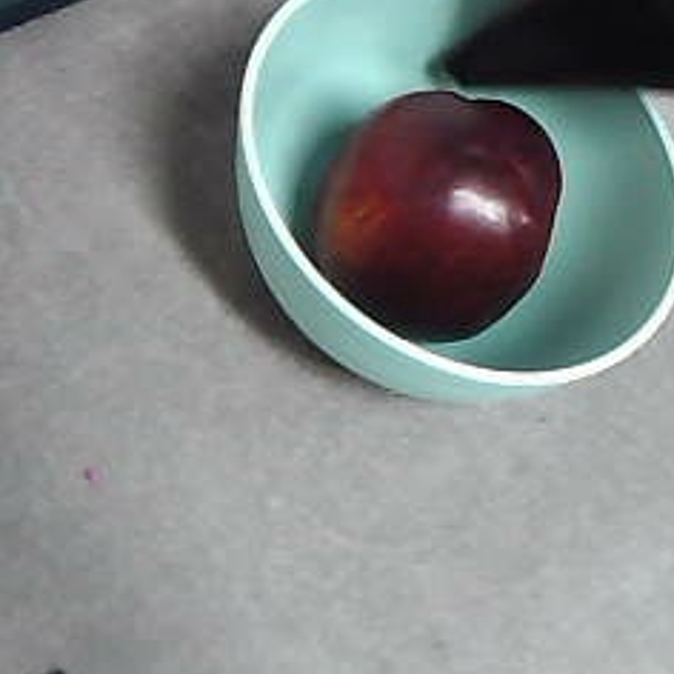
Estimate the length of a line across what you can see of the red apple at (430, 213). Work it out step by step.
Actual span ≈ 5.9 cm
Opposite edges: (323, 187), (547, 243)
Span in the image = √((547 − 323)² + (243 − 187)²) = 231 px
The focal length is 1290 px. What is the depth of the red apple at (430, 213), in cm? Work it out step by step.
Distance from the camera = focal length × actual span / span in the image = 1290 × 5.9 / 231 = 32.9 cm
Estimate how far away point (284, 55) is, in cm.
32.5
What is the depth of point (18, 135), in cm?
33.5
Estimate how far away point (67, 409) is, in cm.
31.2
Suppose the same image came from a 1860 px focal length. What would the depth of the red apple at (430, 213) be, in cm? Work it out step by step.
Distance from the camera = focal length × actual span / span in the image = 1860 × 5.9 / 231 = 47.5 cm
